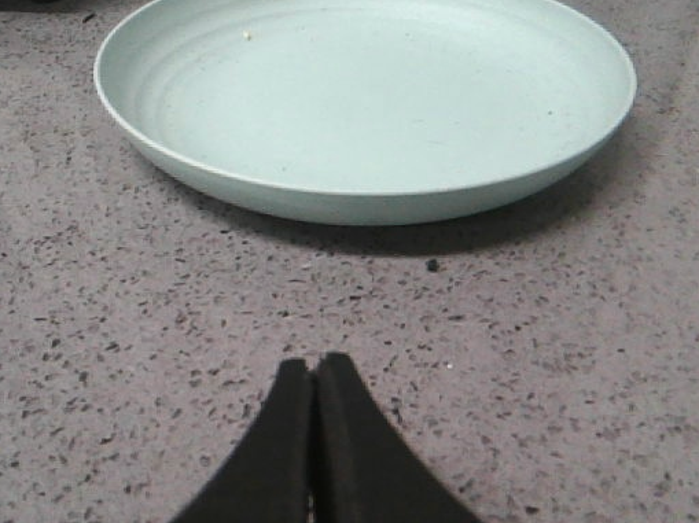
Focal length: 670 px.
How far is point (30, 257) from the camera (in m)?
0.204
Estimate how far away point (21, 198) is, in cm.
22.8
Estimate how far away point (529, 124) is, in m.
0.260
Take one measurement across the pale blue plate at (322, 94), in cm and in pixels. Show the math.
Physical span: about 18.3 cm
Edge pixels: (99, 94), (633, 94)
Apparent span = 633 - 99 = 534 px
